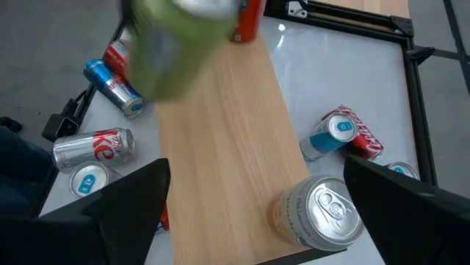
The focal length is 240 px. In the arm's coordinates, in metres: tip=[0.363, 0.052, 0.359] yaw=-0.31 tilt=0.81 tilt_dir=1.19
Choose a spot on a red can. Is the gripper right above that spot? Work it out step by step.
Red can: at (250, 18)
Spot straight below the gripper: (230, 219)
Gap right in the image ≈ 0.025 m
Gap up in the image ≈ 0.287 m
Image right, in the arm's axes = (cos(yaw), sin(yaw)) = (cos(-0.31), sin(-0.31)) = (0.952, -0.305)
Image up, in the arm's axes = (-sin(yaw), cos(yaw)) = (0.305, 0.952)
Move = gap right · image right + gap up · image up = 0.025 · (0.952, -0.305) + 0.287 · (0.305, 0.952) = (0.111, 0.266) m
Goal = tip + move = (0.363, 0.052) + (0.111, 0.266) = (0.474, 0.318) m
Length of the move = √(0.111² + 0.266²) = 0.288 m
Lined up (within 0.02 m)? 0.288 ≥ 0.02, so no
